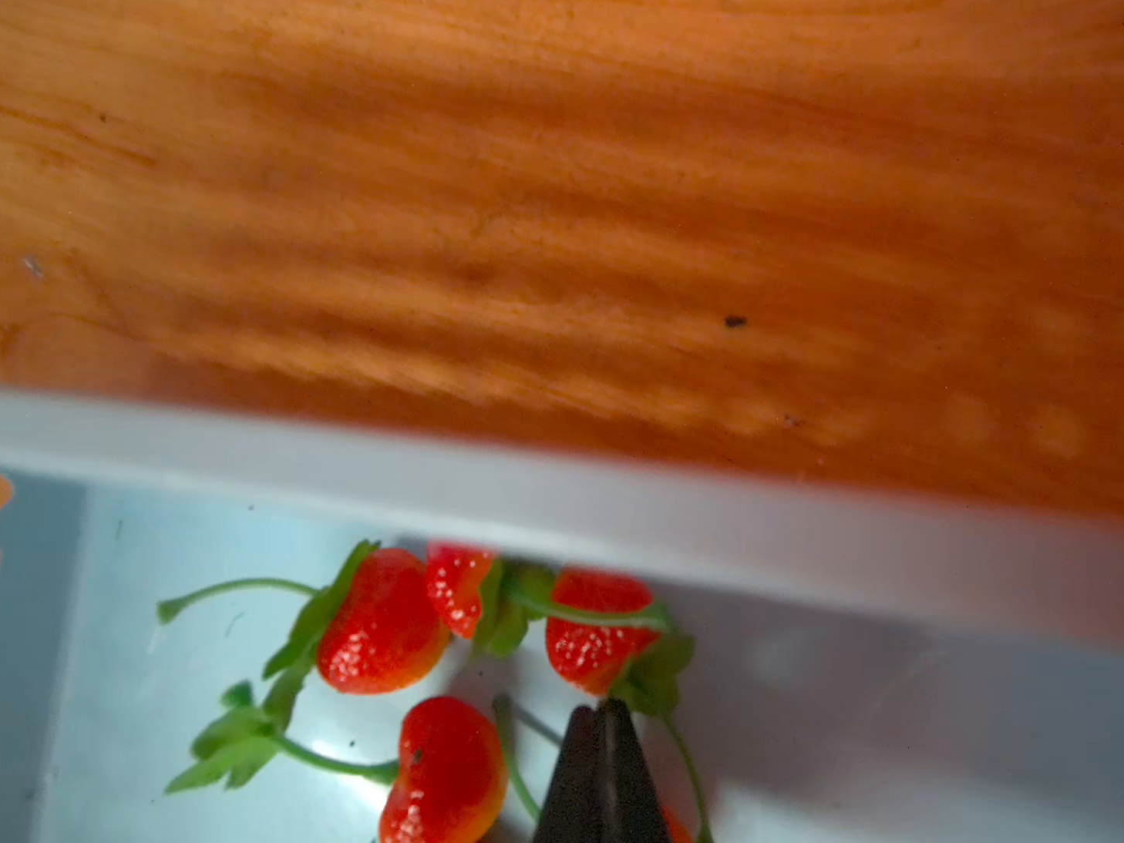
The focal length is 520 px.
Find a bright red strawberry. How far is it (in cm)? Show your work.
Pixel: (383, 643)
Opposite edges: (342, 605), (440, 655)
Apparent span = √((440 - 342)² + (655 - 605)²) = 110 px
True span ≈ 2.2 cm
Depth = focal length × true span / apparent span = 520 × 2.2 / 110 = 10.4 cm
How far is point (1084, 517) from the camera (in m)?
0.09
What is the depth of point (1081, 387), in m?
0.10
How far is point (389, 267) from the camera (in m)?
0.13
